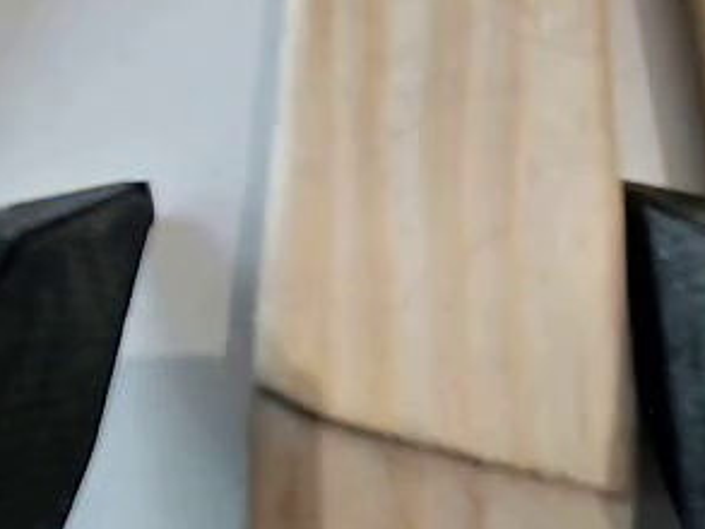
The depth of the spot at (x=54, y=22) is 4.4 inches.
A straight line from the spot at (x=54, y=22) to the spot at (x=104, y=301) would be 2.0 inches long.
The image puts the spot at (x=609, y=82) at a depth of 3.3 inches.
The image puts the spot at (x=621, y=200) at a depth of 3.3 inches.
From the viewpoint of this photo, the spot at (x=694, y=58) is 4.2 inches away.
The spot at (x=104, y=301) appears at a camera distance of 3.5 inches.
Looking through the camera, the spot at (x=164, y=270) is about 4.0 inches away.
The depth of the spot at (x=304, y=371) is 3.1 inches.
